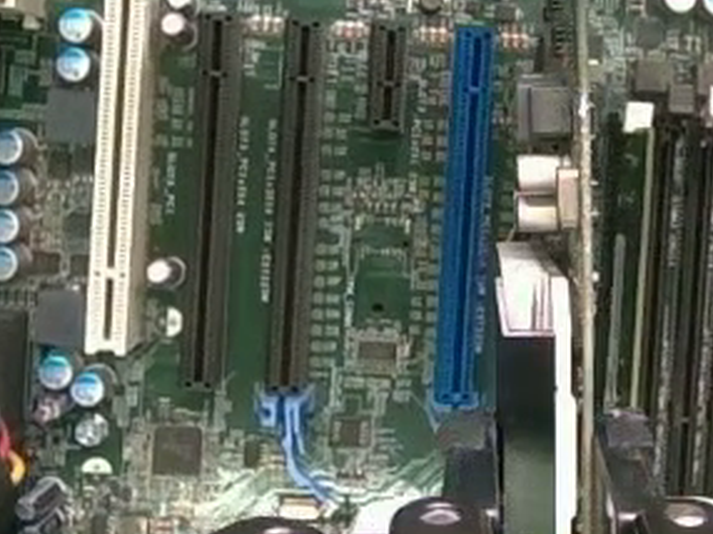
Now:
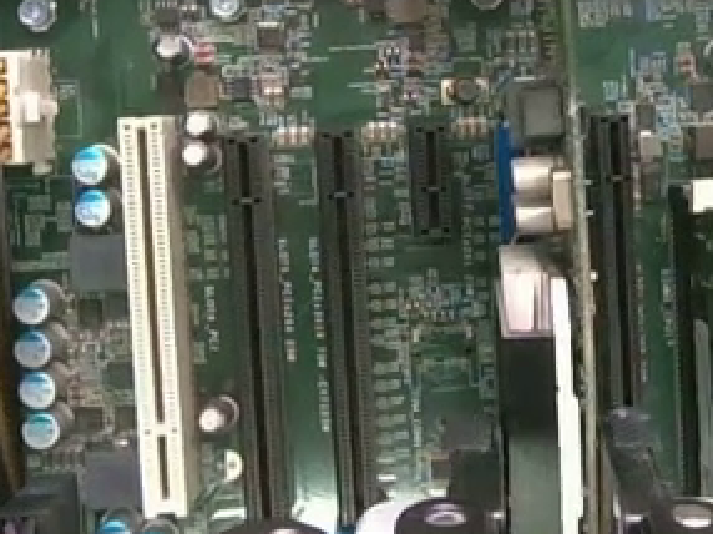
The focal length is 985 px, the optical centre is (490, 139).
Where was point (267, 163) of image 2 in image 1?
[239, 45]
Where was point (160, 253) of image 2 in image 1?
[130, 109]
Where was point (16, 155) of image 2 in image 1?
[8, 0]
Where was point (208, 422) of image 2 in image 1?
[155, 276]
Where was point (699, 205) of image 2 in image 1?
[630, 126]
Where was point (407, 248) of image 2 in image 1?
[359, 139]
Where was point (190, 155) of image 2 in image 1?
[168, 25]
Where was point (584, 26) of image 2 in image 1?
out of view
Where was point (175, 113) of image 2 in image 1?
out of view
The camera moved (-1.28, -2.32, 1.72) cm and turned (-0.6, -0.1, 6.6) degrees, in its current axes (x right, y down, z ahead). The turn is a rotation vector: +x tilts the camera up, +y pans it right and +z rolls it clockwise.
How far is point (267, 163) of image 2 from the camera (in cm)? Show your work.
Match in image 1: (239, 45)
Lens distortion: small
Without the rotation = (239, 45) rotated by (0.6, 0.1, -6.6) degrees = (231, 64)
Disparity in y = 64 - 163 = -99 px
Pixels from centre = 64 - 139 = -75 px
Depth = (focal length × move down - pixels from centre × move ahead) / disparity = (985 × (-2.32) - (-75) × 1.72) / (-99) = (-2285.2 - (-129)) / (-99) = -2156.2 / (-99) = 21.8 cm
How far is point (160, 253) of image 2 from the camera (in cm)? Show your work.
Match in image 1: (130, 109)
Lens distortion: small
Without the rotation = (130, 109) rotated by (0.6, 0.1, -6.6) degrees = (130, 140)
Disparity in y = 140 - 253 = -113 px
Pixels from centre = 140 - 139 = 1 px
Depth = (focal length × move down - pixels from centre × move ahead) / disparity = (985 × (-2.32) - 1 × 1.72) / (-113) = (-2285.2 - 1.72) / (-113) = -2286.92 / (-113) = 20.2 cm
